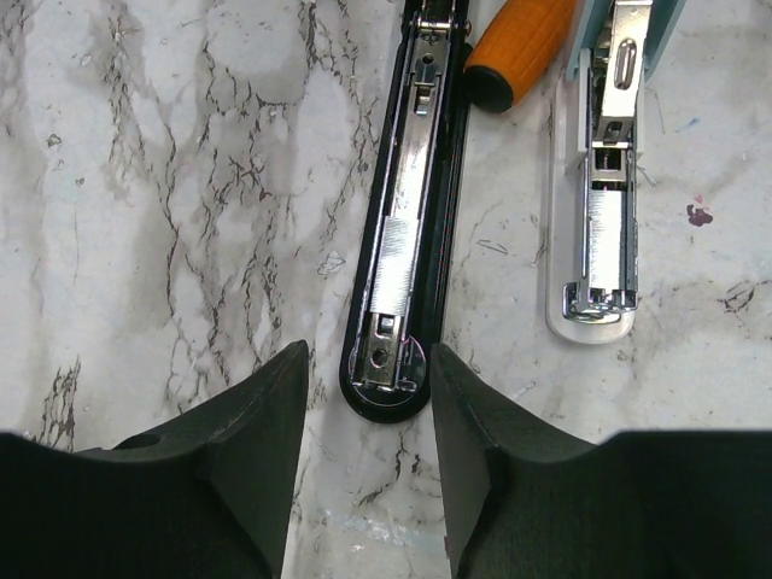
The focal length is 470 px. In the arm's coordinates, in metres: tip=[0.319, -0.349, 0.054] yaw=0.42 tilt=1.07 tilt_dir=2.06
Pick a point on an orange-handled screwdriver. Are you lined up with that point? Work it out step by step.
Orange-handled screwdriver: pixel (526, 35)
Going straight down, the gripper lands at: (375, 357)
Offset right in the image: about 0.056 m
Offset up in the image: about 0.113 m
Image right, in the arm's axes = (cos(yaw), sin(yaw)) = (cos(0.42), sin(0.42)) = (0.913, 0.408)
Image up, in the arm's axes = (-sin(yaw), cos(yaw)) = (-0.408, 0.913)
Move = offset right * image right + offset up * image up = 0.056 * (0.913, 0.408) + 0.113 * (-0.408, 0.913) = (0.005, 0.126) m
New position = tip + move = (0.319, -0.349) + (0.005, 0.126) = (0.324, -0.223) m
Distance to move = sqrt(0.005^2 + 0.126^2) = 0.126 m
Lined up (within 0.02 m)? 0.126 >= 0.02, so no
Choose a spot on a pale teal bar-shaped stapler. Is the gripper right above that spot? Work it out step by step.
Pale teal bar-shaped stapler: pixel (618, 39)
Going straight down, the gripper lands at: (375, 357)
Offset right in the image: about 0.080 m
Offset up in the image: about 0.096 m
Image right, in the arm's axes = (cos(yaw), sin(yaw)) = (cos(0.42), sin(0.42)) = (0.913, 0.408)
Image up, in the arm's axes = (-sin(yaw), cos(yaw)) = (-0.408, 0.913)
Move = offset right * image right + offset up * image up = 0.080 * (0.913, 0.408) + 0.096 * (-0.408, 0.913) = (0.034, 0.120) m
New position = tip + move = (0.319, -0.349) + (0.034, 0.120) = (0.353, -0.229) m
Distance to move = sqrt(0.034^2 + 0.120^2) = 0.125 m
Lined up (within 0.02 m)? 0.125 >= 0.02, so no
